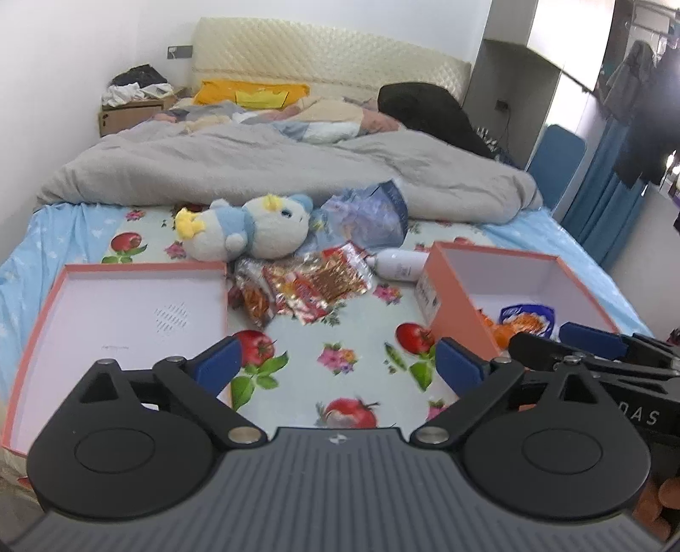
Report the depth value at pixel column 406, row 316. Give it in cm. Use a full sentence.
Seen from the camera, pixel column 406, row 316 lies at a depth of 54 cm.

How far away from the viewer does pixel column 442, row 178 sit? Give it in cm. Use a full sentence.
Pixel column 442, row 178 appears at a camera distance of 93 cm.

Please compute the straight-line distance between pixel column 250, row 207 and pixel column 406, row 316. Give it in cm. Use a full sentence.
The estimated distance from pixel column 406, row 316 to pixel column 250, row 207 is 33 cm.

Find the distance between pixel column 189, row 83 and pixel column 137, row 91. Give it in cm. Use a full sentence.
The vector from pixel column 189, row 83 to pixel column 137, row 91 has a length of 44 cm.

Please tell me the depth of pixel column 137, row 91 as seen from the camera. Give it in cm. Use a full sentence.
From where the picture was taken, pixel column 137, row 91 is about 129 cm away.

I'd like to know the distance between pixel column 505, row 393 and pixel column 442, row 178. Give it in cm. Use a full sentence.
In the real scene, pixel column 505, row 393 and pixel column 442, row 178 are separated by 95 cm, point to point.

Depth of pixel column 126, row 49 from the viewer? Give it in cm. Use a full sentence.
From the lens, pixel column 126, row 49 is about 129 cm away.

How much further away from here is pixel column 189, row 83 than pixel column 505, row 393? Give it in cm. Use a full sentence.
From the camera, pixel column 189, row 83 is more distant than pixel column 505, row 393 by 157 cm.

